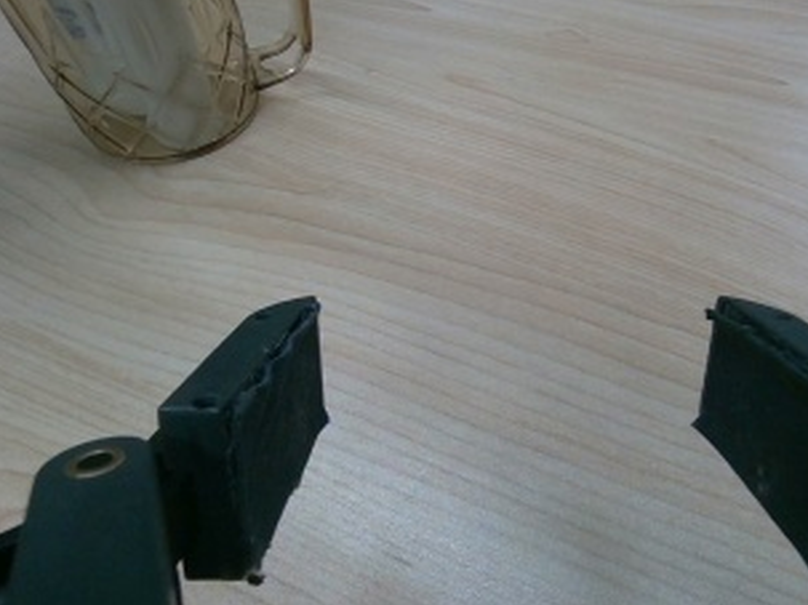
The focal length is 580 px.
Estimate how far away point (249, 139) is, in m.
0.233
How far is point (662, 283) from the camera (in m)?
0.188
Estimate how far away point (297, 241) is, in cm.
20.0
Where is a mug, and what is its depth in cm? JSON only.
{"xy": [166, 83], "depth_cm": 19.4}
